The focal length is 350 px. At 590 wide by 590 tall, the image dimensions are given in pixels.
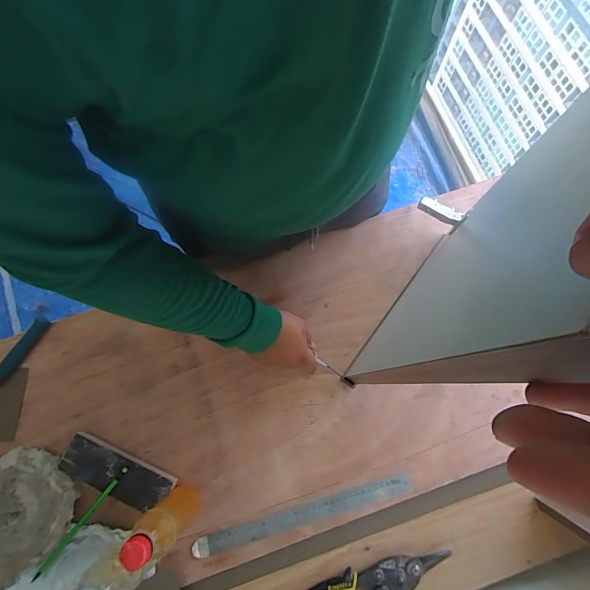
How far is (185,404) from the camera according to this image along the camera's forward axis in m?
0.584

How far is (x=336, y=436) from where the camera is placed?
567 millimetres

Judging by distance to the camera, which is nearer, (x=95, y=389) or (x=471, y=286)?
(x=471, y=286)

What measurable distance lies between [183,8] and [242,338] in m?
0.361

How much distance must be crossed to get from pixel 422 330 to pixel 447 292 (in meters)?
0.072

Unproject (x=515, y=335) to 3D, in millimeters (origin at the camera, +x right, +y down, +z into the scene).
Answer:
(297, 54, 474)

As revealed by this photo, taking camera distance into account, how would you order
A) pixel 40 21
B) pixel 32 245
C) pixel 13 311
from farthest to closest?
1. pixel 13 311
2. pixel 32 245
3. pixel 40 21

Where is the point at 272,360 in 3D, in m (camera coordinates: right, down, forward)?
(-0.034, 0.099, 0.534)

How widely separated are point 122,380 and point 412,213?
1.964ft

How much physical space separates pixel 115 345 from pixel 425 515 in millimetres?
574

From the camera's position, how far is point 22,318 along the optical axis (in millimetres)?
1328

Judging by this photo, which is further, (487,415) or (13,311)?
(13,311)

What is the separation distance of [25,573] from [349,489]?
1.555 feet

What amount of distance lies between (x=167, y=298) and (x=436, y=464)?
48.1cm

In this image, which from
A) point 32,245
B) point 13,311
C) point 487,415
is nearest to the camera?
point 32,245

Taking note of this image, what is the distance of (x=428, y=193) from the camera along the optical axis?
1404mm

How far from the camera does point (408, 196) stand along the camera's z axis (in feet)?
4.628

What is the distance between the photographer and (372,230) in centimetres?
67.0

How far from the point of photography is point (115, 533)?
1.702 ft

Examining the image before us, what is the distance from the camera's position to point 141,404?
582mm

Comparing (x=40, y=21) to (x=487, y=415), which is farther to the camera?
(x=487, y=415)

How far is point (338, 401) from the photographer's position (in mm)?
582

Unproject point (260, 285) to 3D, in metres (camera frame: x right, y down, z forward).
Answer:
(-0.064, -0.017, 0.651)
